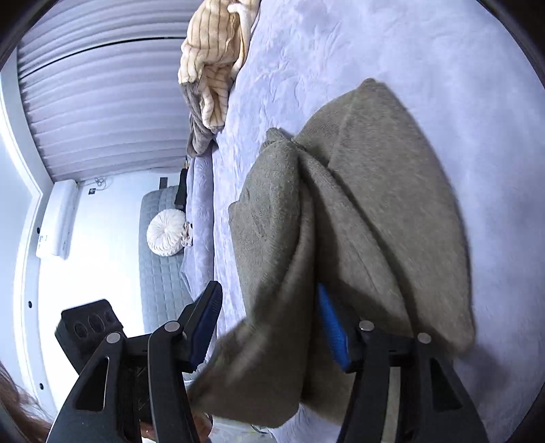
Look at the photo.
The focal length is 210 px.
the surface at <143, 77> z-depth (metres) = 1.056
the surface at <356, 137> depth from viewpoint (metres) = 0.113
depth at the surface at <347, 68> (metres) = 0.107
